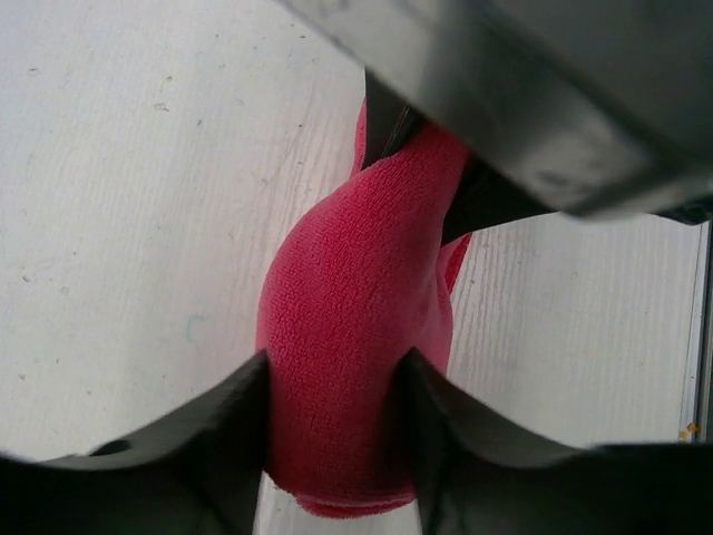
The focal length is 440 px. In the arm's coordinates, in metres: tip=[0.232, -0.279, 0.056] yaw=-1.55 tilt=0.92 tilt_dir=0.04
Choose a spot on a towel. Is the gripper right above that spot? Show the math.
Towel: at (360, 281)
Spot straight below the gripper: (339, 342)
Error right in the picture ≈ 0.008 m
Error up in the picture ≈ 0.019 m
Picture right, in the arm's axes = (cos(yaw), sin(yaw)) = (cos(-1.55), sin(-1.55)) = (0.021, -1.000)
Picture up, in the arm's axes = (-sin(yaw), cos(yaw)) = (1.000, 0.021)
Move = error right * picture right + error up * picture up = 0.008 * (0.021, -1.000) + 0.019 * (1.000, 0.021) = (0.019, -0.008) m
New position = tip + move = (0.232, -0.279) + (0.019, -0.008) = (0.251, -0.287) m
Length of the move = sqrt(0.019^2 + (-0.008)^2) = 0.021 m
Lined up (within 0.02 m)? 0.021 >= 0.02, so no
